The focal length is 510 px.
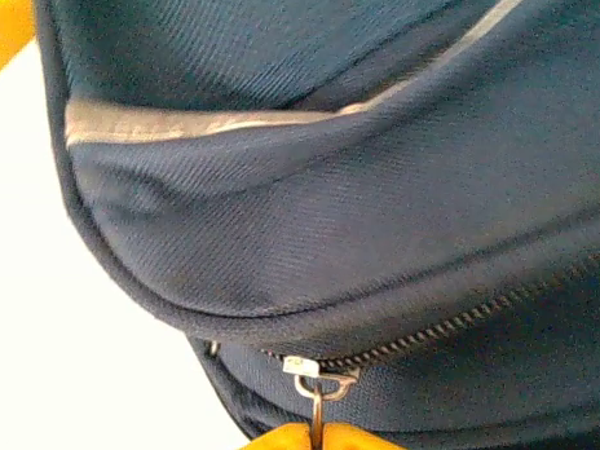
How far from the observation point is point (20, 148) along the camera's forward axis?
326 millimetres

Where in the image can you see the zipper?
[477, 321]

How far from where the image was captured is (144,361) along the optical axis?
0.258m

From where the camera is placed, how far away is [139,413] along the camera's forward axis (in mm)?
257

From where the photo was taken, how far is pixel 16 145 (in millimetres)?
329

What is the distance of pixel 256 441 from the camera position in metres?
0.081

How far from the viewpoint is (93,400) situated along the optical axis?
0.899 ft

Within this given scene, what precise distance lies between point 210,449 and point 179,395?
3.0cm

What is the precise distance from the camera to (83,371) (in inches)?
11.02

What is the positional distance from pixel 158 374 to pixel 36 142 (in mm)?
168

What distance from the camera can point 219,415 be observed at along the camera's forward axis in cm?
23.2

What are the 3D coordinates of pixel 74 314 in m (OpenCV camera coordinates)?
(-0.128, 0.051, 0.288)

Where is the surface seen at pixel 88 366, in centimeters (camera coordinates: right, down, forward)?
(-11.7, 7.9, 27.8)
